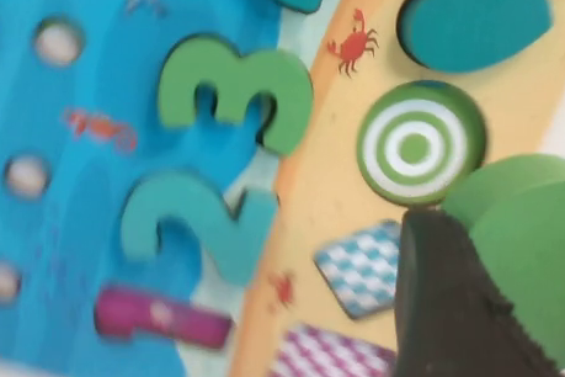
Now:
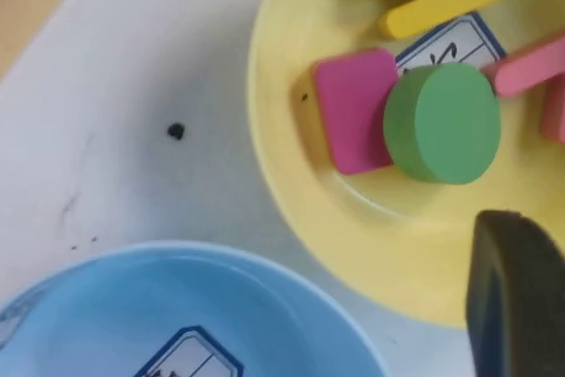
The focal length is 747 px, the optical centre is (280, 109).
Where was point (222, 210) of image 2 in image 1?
out of view
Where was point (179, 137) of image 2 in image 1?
out of view
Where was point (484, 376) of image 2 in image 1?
on the gripper
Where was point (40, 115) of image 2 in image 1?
out of view
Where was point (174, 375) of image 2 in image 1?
out of view
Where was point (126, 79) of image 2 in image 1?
out of view
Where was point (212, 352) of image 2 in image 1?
out of view
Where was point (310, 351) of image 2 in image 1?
out of view
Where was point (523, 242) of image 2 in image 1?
on the gripper
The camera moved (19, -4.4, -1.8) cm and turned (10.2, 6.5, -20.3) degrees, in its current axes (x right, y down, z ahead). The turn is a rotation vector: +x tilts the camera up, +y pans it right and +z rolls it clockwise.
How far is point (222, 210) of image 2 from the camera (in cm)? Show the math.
Same point in image 1: out of view, so can't triangulate
Depth ≈ 23.1 cm
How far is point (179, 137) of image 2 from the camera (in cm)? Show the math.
Same point in image 1: out of view, so can't triangulate
Depth ≈ 22.7 cm
